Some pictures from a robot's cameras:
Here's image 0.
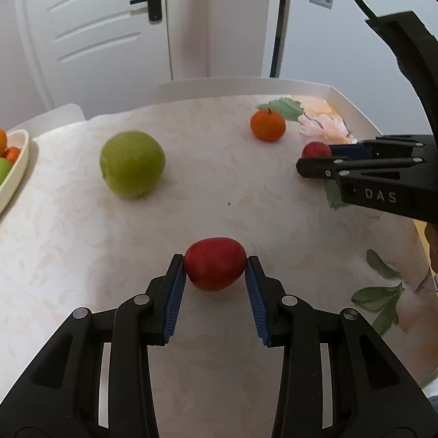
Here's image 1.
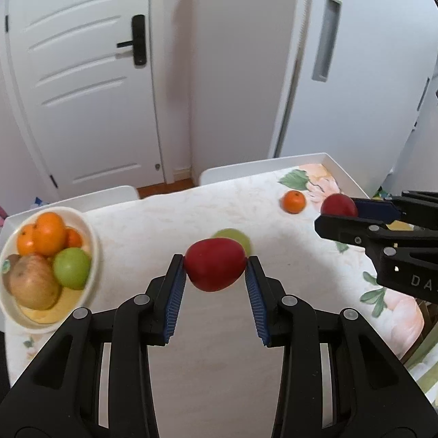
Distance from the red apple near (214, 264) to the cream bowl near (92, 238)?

8.1 in.

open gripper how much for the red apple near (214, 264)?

1.3 in.

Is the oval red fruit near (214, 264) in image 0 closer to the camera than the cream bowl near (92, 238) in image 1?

Yes.

